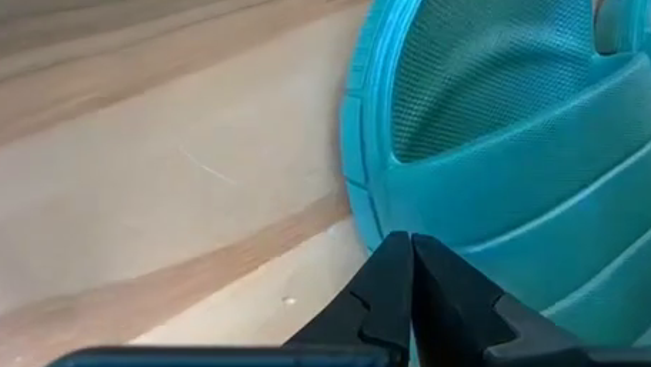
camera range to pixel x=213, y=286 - 12.9 cm
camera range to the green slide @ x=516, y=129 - 13.3 cm
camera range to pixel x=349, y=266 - 14.8 cm
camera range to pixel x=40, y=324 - 11.2 cm
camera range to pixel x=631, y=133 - 15.4 cm
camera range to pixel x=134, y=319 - 12.1 cm
